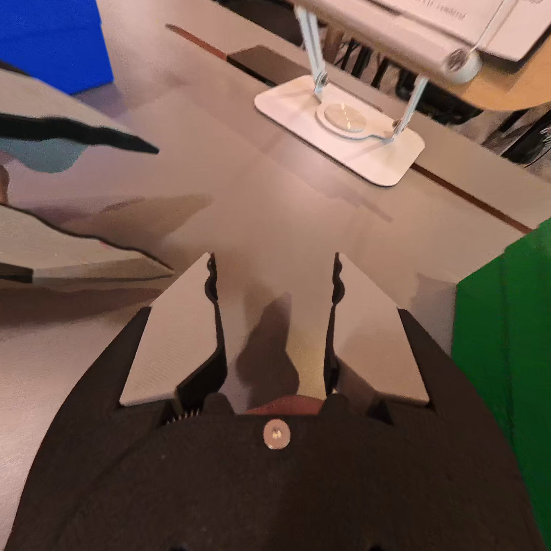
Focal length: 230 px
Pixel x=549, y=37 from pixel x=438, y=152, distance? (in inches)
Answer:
Approximately 8.7 inches.
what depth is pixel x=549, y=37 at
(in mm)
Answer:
Approximately 147 millimetres.
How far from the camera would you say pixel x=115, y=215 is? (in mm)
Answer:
Approximately 194 millimetres.
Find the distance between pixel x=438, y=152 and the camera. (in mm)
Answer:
Approximately 352 millimetres.
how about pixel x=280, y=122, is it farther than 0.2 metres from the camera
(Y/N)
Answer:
Y.
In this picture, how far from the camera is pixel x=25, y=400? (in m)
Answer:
Approximately 0.128 metres.
